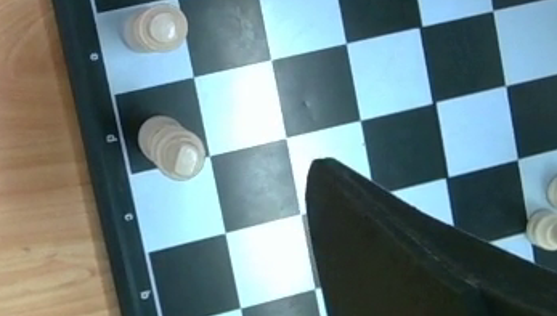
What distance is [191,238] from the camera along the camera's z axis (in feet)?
0.91

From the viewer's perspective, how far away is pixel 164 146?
0.726 ft

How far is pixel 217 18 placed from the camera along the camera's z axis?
0.872ft

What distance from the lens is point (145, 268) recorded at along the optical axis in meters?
0.27

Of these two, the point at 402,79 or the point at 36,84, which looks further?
the point at 402,79

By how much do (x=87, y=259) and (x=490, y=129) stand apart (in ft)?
0.57

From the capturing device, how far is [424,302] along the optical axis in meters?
0.10

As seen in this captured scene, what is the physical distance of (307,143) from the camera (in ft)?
0.94

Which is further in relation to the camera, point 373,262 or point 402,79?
point 402,79

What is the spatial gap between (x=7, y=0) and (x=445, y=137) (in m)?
0.19

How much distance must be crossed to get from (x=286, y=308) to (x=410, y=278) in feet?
0.66

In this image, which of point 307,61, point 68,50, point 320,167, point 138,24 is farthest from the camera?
point 307,61

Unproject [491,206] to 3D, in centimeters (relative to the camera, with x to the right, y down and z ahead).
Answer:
(8.6, 1.9, 31.5)

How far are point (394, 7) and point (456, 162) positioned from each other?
0.07 m

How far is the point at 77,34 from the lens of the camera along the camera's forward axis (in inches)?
9.85

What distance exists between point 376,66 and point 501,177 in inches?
2.87

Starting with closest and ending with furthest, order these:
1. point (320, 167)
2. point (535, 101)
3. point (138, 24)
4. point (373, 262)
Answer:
point (373, 262)
point (320, 167)
point (138, 24)
point (535, 101)

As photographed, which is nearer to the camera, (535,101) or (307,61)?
(307,61)

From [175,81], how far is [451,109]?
0.12m

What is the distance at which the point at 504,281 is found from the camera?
8.9cm

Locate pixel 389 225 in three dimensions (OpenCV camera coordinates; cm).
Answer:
(1.5, 1.0, 10.8)

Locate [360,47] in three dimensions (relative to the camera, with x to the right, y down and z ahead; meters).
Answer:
(0.032, -0.045, 0.286)

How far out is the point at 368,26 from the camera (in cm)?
28.6
